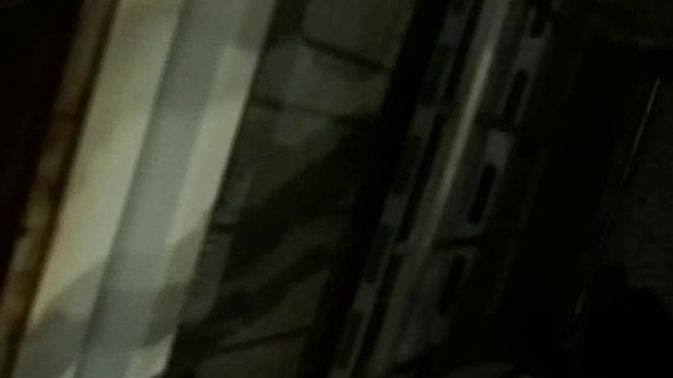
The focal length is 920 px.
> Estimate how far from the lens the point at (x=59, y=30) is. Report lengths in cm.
Around 14.1 centimetres.
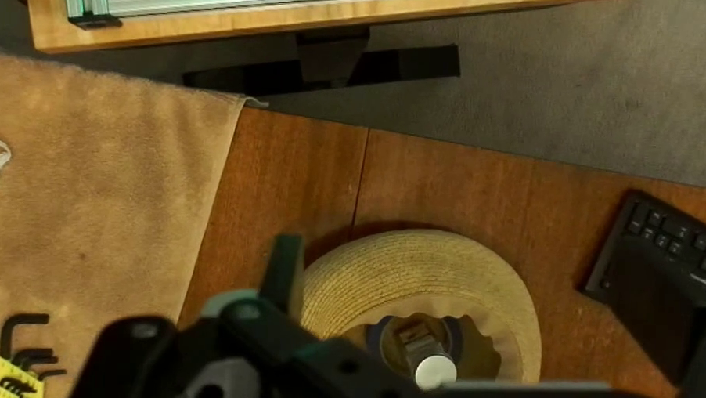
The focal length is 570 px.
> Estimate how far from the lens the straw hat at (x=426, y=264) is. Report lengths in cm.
Around 57.5 centimetres.
